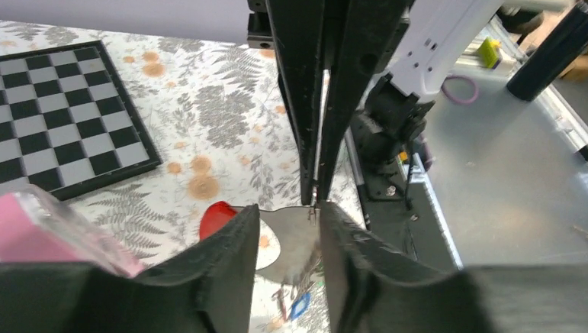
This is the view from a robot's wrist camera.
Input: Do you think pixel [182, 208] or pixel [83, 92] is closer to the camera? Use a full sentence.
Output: For pixel [182, 208] versus pixel [83, 92], closer to the camera is pixel [182, 208].
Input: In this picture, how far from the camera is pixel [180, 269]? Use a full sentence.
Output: Judging by eye, pixel [180, 269] is 73 millimetres from the camera.
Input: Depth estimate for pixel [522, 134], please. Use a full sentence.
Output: The camera is separated from pixel [522, 134] by 683 millimetres.
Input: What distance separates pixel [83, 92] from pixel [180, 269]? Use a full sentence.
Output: In the real scene, pixel [83, 92] and pixel [180, 269] are separated by 562 millimetres, point to point.
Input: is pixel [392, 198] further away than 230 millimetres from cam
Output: yes
